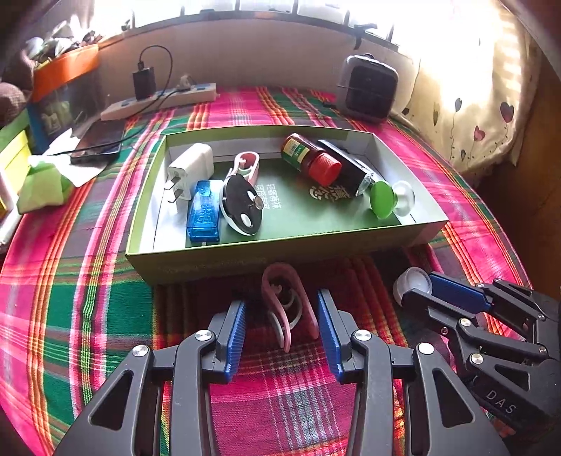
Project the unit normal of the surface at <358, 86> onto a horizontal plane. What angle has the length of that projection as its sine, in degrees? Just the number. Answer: 83
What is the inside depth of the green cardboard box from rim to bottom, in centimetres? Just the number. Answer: 3.5
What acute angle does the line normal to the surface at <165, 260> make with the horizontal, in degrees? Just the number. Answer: 1
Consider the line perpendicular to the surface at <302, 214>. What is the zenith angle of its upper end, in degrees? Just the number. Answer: 1
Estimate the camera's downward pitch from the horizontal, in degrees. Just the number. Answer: 49
